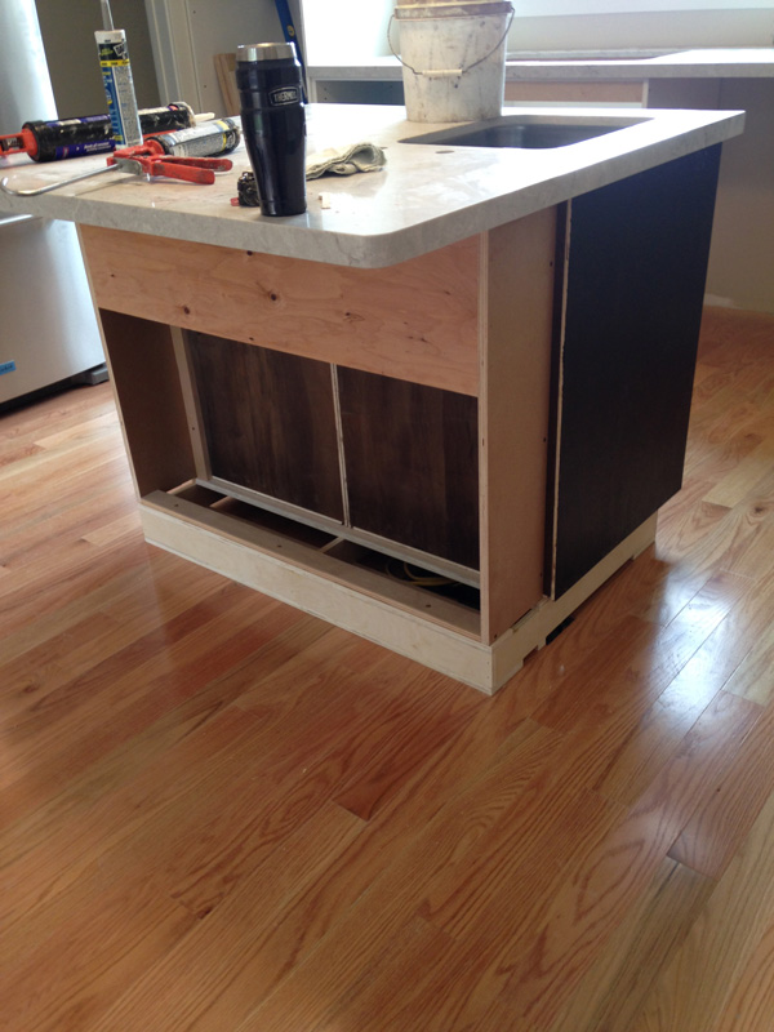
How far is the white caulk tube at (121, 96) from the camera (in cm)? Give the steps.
Opposite edges: (108, 30), (128, 147)
Actual size: about 20.4 cm
Size in the image = sqrt((128 - 108)^2 + (147 - 30)^2) = 119 px
Focal length: about 890 px
Depth = focal length * actual size / size in the image = 890 * 20.4 / 119 = 152.6 cm
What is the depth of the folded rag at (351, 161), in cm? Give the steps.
Opposite edges: (306, 167), (384, 154)
Actual size: about 12.4 cm
Size in the image = sqrt((384 - 306)^2 + (167 - 154)^2) = 79 px
Depth = focal length * actual size / size in the image = 890 * 12.4 / 79 = 139.7 cm
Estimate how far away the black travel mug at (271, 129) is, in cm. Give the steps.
Opposite edges: (265, 43), (281, 217)
Actual size: about 20.9 cm
Size in the image = sqrt((281 - 265)^2 + (217 - 43)^2) = 175 px
Depth = focal length * actual size / size in the image = 890 * 20.9 / 175 = 106.3 cm
